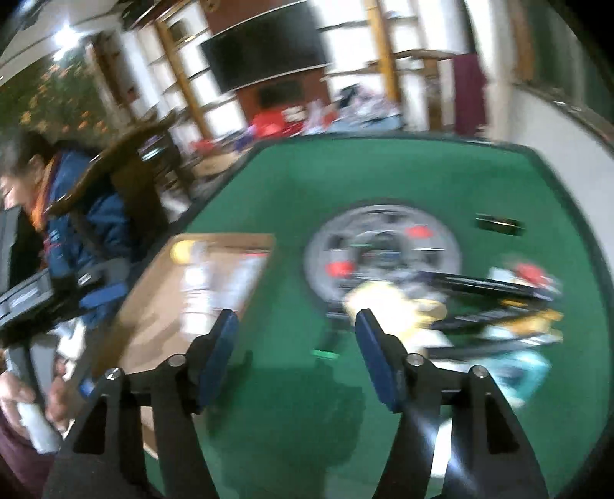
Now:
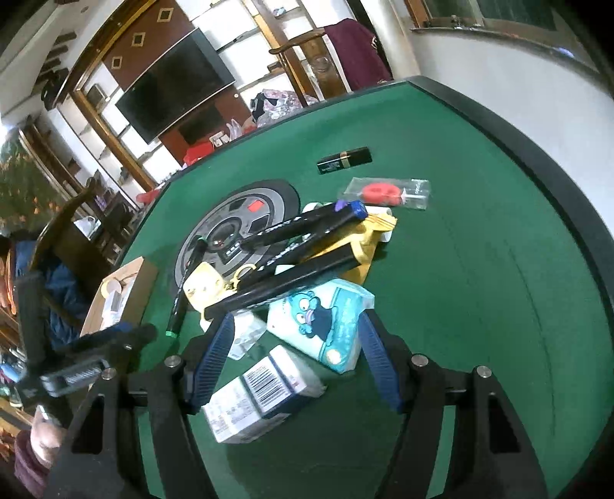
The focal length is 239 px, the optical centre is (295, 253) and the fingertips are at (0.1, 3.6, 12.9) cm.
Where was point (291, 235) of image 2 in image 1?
[484, 290]
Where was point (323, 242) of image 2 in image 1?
[521, 317]
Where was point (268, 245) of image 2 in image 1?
[456, 290]
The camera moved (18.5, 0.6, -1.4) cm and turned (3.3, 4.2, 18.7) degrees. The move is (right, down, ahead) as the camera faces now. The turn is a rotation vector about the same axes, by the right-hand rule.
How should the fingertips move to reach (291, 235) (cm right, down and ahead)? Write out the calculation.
Same point in image 1: (484, 290)
Lens distortion: too large to triangulate
Depth by eye ≈ 21.3 cm
Right of the camera = (x - centre x) · depth / focal length = (291 - 295) · 21.3 / 239 = -0.4 cm
Down from the camera = (y - centre y) · depth / focal length = (235 - 253) · 21.3 / 239 = -1.6 cm
Offset = (right, down, depth) - fingertips = (-0.4, -1.6, 21.3) - (0.1, 3.6, 12.9) = (-0.5, -5.2, 8.4) cm
Between the fingers? no
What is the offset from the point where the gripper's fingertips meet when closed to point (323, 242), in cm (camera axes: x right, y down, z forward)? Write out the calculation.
Same point in image 1: (521, 317)
Lens distortion: too large to triangulate
Depth by eye ≈ 16.9 cm
Right of the camera = (x - centre x) · depth / focal length = (323 - 295) · 16.9 / 239 = 2.0 cm
Down from the camera = (y - centre y) · depth / focal length = (242 - 253) · 16.9 / 239 = -0.8 cm
Offset = (right, down, depth) - fingertips = (2.0, -0.8, 16.9) - (0.1, 3.6, 12.9) = (1.9, -4.4, 4.0) cm
Between the fingers? no
